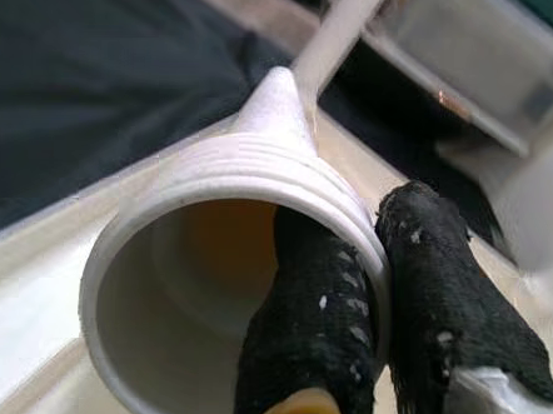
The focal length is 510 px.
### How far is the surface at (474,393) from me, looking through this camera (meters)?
0.061 m

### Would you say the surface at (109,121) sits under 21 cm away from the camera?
nope

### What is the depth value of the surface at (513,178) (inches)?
25.2 in

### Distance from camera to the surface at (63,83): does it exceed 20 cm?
yep

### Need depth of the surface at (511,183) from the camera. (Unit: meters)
0.639 m

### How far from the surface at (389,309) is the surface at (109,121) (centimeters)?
31.2 cm

